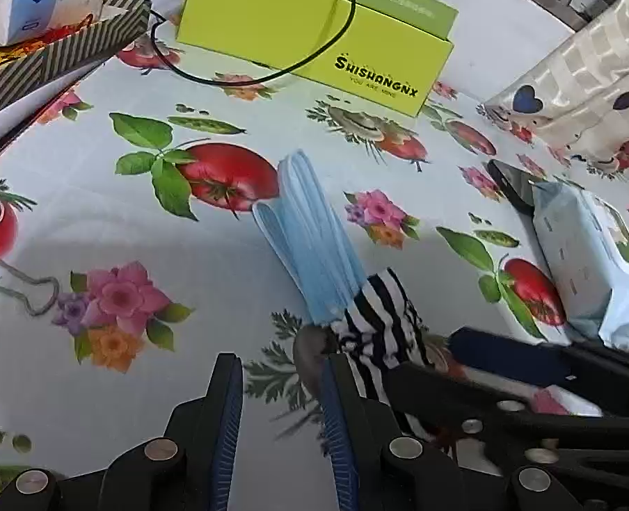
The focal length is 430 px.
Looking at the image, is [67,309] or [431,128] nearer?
[67,309]

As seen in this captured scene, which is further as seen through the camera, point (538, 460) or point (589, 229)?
point (589, 229)

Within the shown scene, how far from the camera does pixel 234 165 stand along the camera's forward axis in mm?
269

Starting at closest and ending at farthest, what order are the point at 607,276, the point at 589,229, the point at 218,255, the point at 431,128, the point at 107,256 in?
the point at 107,256 < the point at 218,255 < the point at 607,276 < the point at 589,229 < the point at 431,128

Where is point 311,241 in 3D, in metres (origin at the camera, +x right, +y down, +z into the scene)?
(-0.001, -0.007, 0.204)

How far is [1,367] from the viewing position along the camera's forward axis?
0.13 meters

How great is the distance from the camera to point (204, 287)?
0.20 meters

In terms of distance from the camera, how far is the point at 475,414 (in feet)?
0.40

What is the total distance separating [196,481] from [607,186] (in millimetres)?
755

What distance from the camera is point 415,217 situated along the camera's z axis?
0.30 metres

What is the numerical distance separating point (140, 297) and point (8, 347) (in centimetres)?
6.4

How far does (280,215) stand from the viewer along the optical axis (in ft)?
0.71

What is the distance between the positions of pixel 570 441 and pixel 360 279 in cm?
12.1

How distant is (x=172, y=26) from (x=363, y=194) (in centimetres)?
29.2

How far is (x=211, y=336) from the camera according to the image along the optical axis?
181 millimetres

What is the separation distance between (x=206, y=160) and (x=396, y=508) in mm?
237

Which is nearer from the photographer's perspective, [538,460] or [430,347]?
[538,460]

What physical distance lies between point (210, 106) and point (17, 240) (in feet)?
0.61

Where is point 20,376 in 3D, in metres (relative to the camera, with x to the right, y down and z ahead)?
(-0.113, 0.047, 0.133)

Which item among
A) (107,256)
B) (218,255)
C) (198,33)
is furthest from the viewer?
(198,33)

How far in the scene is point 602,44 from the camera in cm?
48.5

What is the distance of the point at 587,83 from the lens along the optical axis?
20.47 inches

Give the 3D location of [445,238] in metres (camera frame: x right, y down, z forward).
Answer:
(0.096, -0.013, 0.303)
